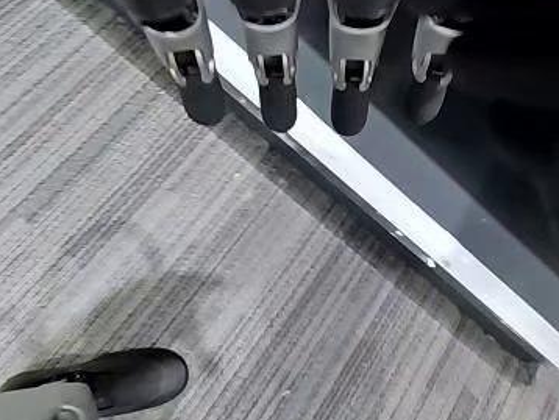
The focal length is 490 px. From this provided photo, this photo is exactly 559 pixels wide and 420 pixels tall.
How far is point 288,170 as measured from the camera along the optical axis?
0.69 m

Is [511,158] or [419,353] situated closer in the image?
[511,158]

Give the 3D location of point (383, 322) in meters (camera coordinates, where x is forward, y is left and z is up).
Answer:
(0.675, -0.148, -0.161)

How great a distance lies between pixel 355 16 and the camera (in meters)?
0.11

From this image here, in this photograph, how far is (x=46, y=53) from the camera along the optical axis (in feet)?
2.09

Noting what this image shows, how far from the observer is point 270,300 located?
2.102 feet

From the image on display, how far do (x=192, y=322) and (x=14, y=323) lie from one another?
0.603 ft

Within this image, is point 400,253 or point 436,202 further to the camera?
point 400,253

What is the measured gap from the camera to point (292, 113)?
0.19 meters

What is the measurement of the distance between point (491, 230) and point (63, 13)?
58.8 centimetres

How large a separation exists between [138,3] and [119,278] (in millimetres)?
539

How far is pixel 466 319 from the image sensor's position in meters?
0.71

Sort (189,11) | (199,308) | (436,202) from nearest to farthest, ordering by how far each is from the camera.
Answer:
(189,11)
(436,202)
(199,308)

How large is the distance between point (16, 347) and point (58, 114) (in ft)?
0.88

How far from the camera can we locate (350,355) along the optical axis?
0.65 m

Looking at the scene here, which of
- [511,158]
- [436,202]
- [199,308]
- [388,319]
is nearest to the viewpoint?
[511,158]

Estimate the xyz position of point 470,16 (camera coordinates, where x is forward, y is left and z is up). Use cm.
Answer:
(6.2, -2.5, 2.5)

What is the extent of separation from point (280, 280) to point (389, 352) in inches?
7.44

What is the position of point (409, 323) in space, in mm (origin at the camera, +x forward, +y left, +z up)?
(686, -190, -167)

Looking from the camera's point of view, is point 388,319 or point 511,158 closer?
point 511,158

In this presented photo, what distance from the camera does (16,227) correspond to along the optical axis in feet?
1.93

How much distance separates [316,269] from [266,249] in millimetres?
75

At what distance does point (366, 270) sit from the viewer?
0.69 metres
